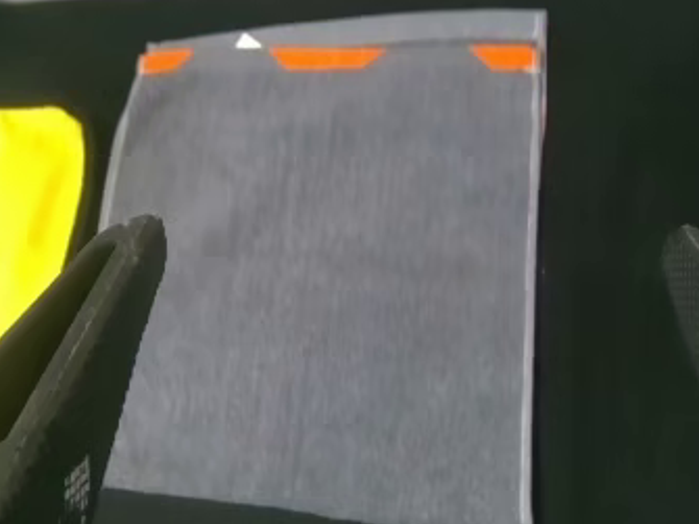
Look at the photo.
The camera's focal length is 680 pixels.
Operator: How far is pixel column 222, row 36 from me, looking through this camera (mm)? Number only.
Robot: 558
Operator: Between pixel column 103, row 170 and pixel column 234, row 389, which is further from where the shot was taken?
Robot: pixel column 103, row 170
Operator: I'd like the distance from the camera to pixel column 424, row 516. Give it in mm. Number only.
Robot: 408
